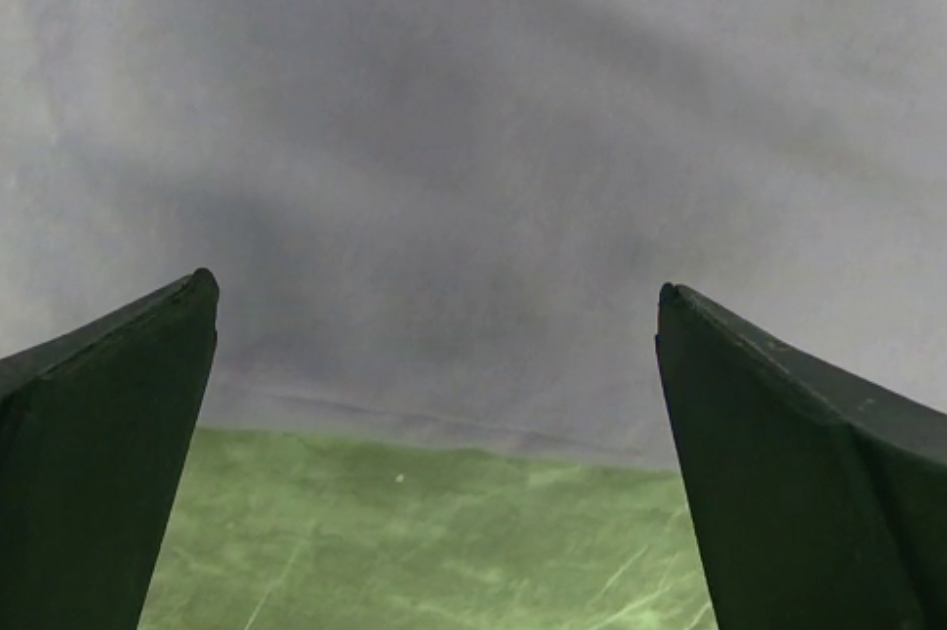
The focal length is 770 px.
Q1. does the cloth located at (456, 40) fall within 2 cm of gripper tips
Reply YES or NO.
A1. NO

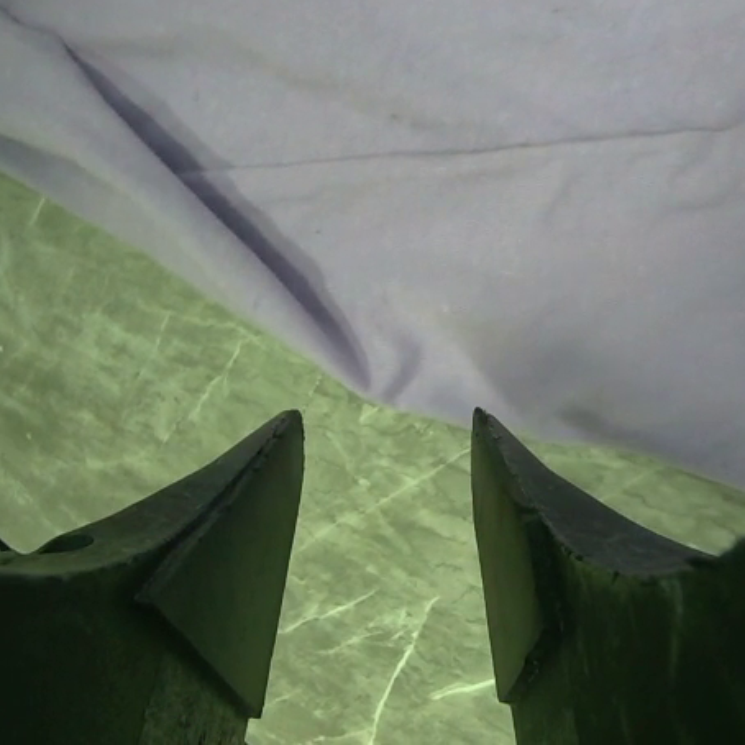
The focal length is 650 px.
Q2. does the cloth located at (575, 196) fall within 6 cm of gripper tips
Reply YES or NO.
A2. NO

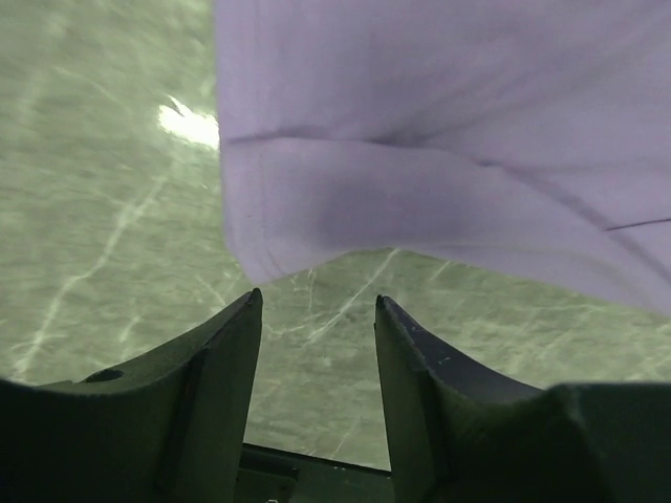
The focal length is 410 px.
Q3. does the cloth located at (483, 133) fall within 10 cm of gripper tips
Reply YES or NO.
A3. NO

